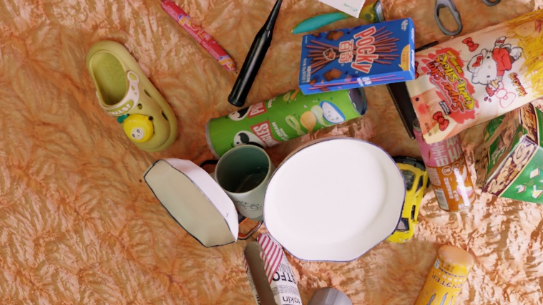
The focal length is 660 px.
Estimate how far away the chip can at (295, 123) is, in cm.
96.6
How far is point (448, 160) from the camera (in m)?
0.91
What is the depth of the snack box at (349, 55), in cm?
88.9
